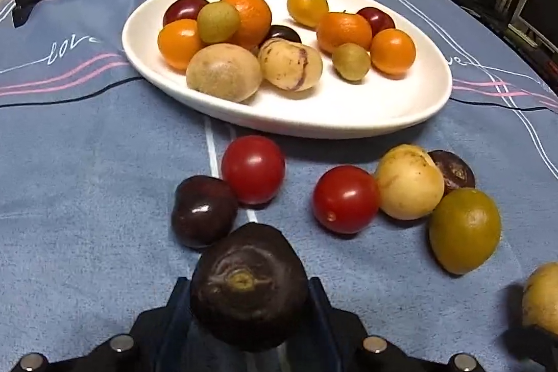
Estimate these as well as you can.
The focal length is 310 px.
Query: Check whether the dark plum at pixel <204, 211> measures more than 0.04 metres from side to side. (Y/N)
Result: N.
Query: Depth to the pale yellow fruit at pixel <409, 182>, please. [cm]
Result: 13
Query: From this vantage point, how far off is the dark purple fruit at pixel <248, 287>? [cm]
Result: 11
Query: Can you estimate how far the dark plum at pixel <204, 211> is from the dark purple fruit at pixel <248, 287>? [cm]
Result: 4
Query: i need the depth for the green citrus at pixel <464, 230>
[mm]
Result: 116
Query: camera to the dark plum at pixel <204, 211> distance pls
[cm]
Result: 12
